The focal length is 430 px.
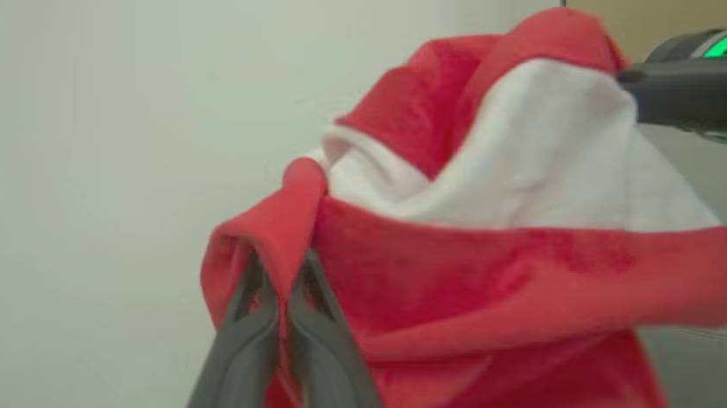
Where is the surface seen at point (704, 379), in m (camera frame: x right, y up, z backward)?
(0.322, -0.167, -0.434)

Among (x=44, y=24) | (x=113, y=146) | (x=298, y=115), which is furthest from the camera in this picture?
(x=298, y=115)

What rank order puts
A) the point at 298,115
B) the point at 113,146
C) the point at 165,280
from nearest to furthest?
the point at 113,146 < the point at 165,280 < the point at 298,115

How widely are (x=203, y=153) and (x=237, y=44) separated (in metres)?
0.199

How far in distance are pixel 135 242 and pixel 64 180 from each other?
0.145 meters

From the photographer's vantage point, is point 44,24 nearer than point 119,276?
Yes

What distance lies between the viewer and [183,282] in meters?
0.704

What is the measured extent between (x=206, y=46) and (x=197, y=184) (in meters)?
0.231

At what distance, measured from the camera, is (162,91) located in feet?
2.093

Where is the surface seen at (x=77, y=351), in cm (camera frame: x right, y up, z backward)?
(-43.9, -22.8, -57.4)

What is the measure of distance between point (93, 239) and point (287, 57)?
19.00 inches

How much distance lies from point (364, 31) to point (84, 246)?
28.61 inches

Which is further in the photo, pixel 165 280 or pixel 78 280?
pixel 165 280

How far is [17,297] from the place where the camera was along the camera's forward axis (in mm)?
507

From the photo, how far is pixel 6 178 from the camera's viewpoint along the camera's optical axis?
48.8cm

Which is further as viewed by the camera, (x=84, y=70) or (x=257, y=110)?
(x=257, y=110)

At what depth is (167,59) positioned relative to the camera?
63.6 cm

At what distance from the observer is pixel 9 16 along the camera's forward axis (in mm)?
473

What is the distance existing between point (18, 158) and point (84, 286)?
20.8cm

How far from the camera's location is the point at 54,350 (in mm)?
548

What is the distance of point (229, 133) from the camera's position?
739 mm

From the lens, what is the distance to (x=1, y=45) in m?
0.470

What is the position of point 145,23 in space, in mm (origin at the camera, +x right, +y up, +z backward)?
(-326, 275, -601)
